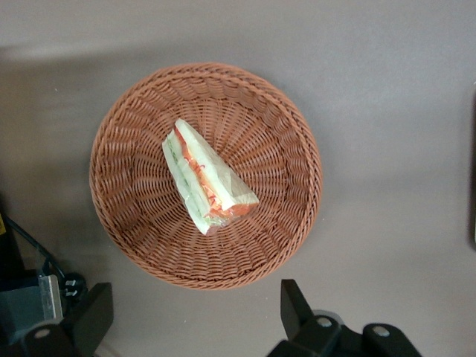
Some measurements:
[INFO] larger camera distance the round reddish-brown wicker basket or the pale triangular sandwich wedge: The round reddish-brown wicker basket.
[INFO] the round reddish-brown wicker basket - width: 11.4 inches.
